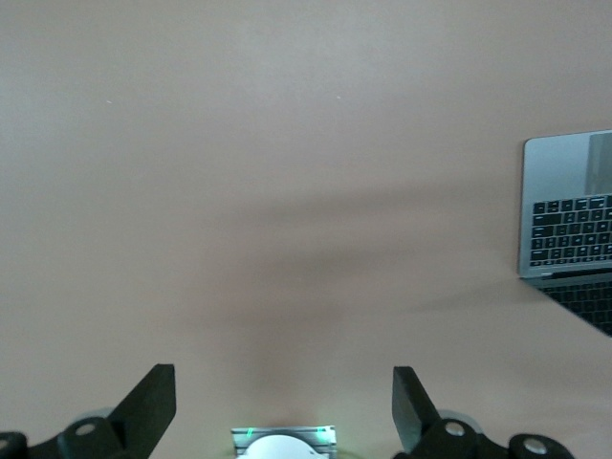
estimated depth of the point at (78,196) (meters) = 0.573
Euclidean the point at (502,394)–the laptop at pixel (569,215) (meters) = 0.324
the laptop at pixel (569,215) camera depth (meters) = 0.534
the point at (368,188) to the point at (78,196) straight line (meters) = 0.447
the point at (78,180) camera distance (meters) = 0.565
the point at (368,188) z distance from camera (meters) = 0.543
